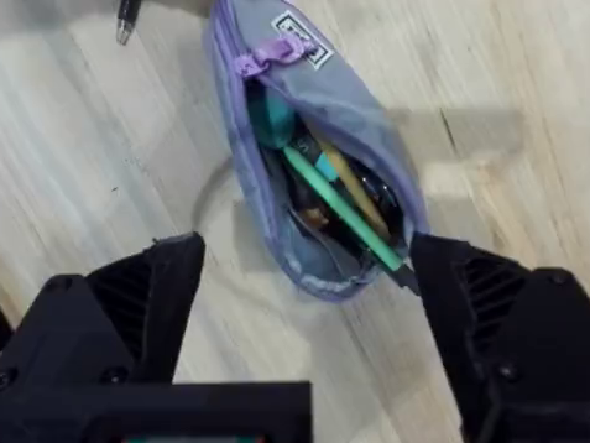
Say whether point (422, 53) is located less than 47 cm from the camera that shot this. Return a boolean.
True
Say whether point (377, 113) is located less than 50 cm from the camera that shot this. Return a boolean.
True
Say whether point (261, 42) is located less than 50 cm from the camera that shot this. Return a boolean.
True
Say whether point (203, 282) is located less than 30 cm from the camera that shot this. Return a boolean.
False
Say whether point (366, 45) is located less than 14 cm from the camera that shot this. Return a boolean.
False
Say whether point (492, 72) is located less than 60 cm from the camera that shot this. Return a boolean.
True
